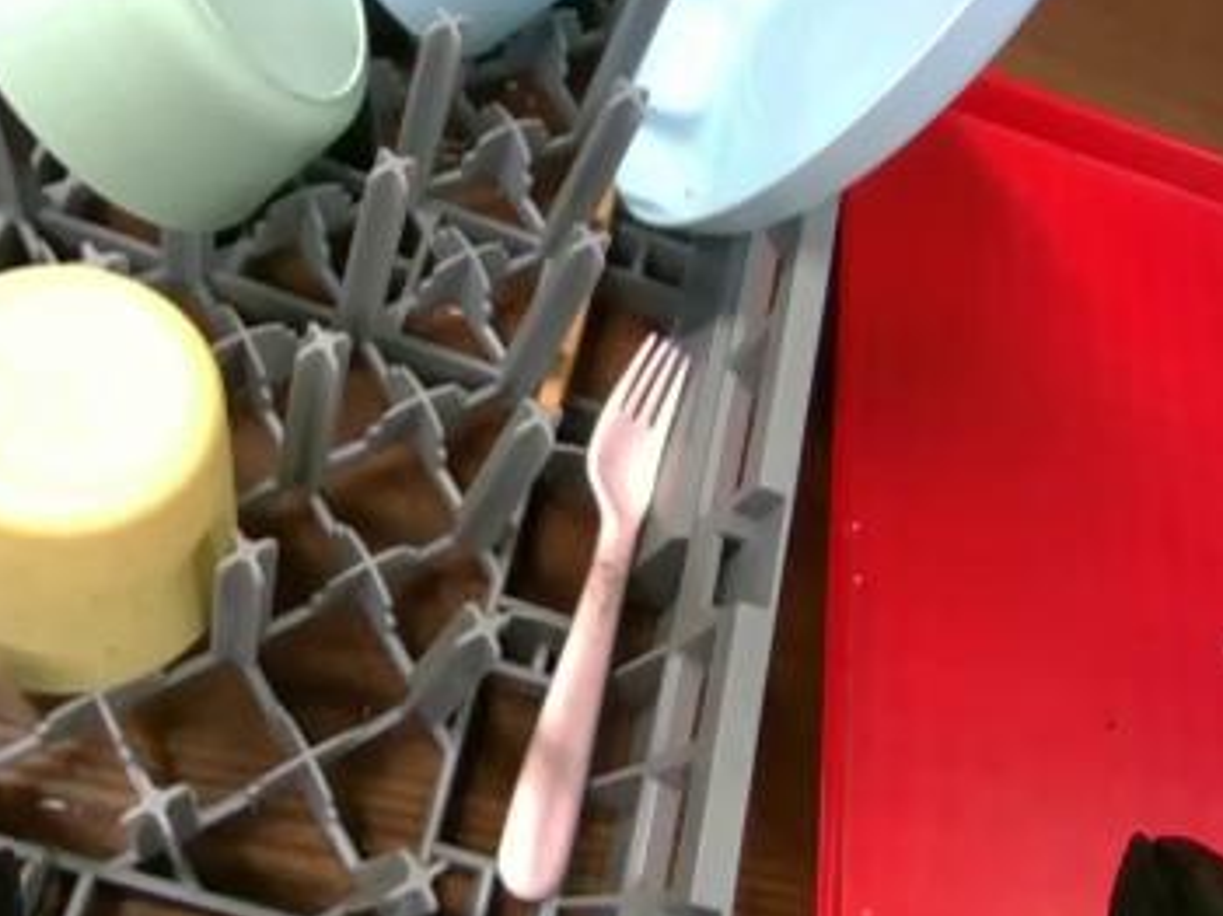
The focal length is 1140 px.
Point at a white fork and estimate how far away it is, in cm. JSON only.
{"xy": [592, 624], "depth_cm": 31.0}
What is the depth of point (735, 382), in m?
0.317
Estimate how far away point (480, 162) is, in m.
0.369
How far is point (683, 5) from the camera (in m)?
0.396
